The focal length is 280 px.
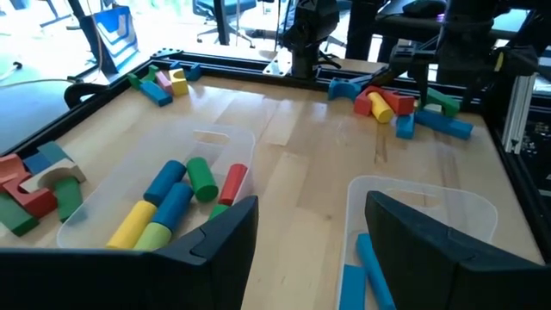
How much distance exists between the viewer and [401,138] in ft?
1.54

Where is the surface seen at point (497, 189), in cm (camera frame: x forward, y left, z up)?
(38.4, -30.5, -4.5)

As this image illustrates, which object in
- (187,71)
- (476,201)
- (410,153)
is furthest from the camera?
(187,71)

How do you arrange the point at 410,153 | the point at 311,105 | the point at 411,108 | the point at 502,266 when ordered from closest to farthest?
the point at 502,266 → the point at 410,153 → the point at 411,108 → the point at 311,105

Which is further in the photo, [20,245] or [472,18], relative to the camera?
[472,18]

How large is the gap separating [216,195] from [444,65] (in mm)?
356

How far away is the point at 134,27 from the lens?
2837mm

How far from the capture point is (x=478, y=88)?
413 mm

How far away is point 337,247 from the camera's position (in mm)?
320

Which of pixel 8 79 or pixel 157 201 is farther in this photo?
pixel 8 79

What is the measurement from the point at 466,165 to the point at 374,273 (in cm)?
26.1

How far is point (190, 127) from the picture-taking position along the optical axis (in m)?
0.49

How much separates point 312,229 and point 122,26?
313.4 centimetres

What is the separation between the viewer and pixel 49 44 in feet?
10.39

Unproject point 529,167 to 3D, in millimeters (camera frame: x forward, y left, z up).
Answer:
(543, -495, -19)

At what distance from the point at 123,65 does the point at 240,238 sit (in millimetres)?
3216

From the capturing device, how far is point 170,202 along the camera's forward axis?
13.00 inches

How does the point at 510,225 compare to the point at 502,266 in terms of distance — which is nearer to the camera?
the point at 502,266

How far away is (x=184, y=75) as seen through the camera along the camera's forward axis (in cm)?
62.8

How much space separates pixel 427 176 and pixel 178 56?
2.015 ft

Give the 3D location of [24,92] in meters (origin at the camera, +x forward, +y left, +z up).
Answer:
(2.397, 2.204, 0.565)

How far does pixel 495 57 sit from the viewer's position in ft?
1.22

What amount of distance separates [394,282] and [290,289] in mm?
226
